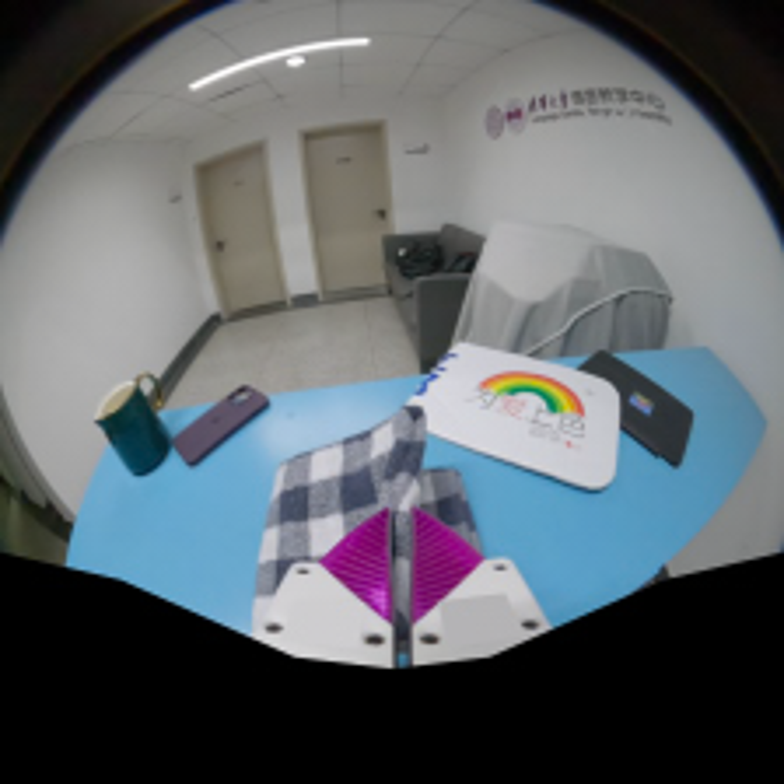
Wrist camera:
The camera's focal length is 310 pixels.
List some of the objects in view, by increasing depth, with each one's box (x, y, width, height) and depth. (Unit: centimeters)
- purple smartphone: [172, 385, 98, 81], 43.6 cm
- gray fabric cover: [452, 224, 220, 133], 71.5 cm
- gray sofa: [382, 224, 101, 147], 166.6 cm
- black bag: [444, 252, 36, 21], 201.3 cm
- black bag: [399, 245, 42, 35], 248.8 cm
- beige door: [304, 126, 88, 168], 285.4 cm
- beige door: [200, 147, 87, 168], 296.8 cm

